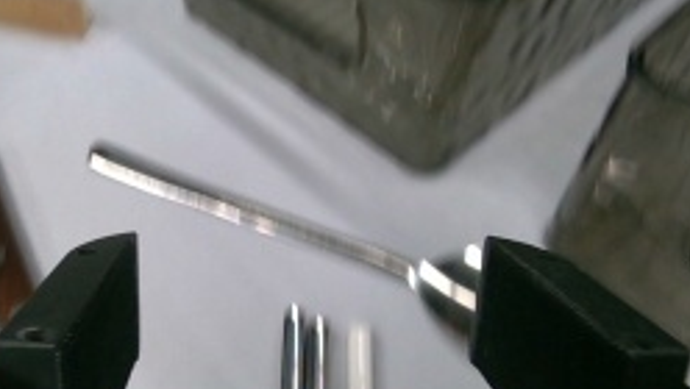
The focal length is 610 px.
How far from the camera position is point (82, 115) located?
0.24 m

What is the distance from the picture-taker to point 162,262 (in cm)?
20.1

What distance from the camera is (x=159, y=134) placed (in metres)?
0.24

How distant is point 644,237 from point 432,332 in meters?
0.06

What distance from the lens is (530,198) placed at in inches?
8.74

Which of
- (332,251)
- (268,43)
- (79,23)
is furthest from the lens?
(79,23)

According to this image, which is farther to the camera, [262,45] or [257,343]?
[262,45]

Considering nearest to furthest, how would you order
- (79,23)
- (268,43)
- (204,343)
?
(204,343)
(268,43)
(79,23)

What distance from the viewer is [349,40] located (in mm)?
206

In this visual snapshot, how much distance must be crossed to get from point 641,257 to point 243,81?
15.8 cm

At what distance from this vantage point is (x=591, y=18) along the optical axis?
245 mm

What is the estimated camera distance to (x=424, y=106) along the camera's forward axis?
7.98 inches

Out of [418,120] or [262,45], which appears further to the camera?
[262,45]

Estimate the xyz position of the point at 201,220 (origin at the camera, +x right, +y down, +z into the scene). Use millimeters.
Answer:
(-52, 9, 212)

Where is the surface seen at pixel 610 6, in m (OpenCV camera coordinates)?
(0.100, -0.072, 0.256)

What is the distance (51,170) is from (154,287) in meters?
0.07

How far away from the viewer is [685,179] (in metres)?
0.16

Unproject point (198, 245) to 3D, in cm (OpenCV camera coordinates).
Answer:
(-5.1, 1.8, 20.6)

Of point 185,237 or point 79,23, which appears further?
point 79,23

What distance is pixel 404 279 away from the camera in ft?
0.66

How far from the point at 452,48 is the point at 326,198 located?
0.07 meters

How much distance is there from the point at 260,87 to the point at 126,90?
58 mm
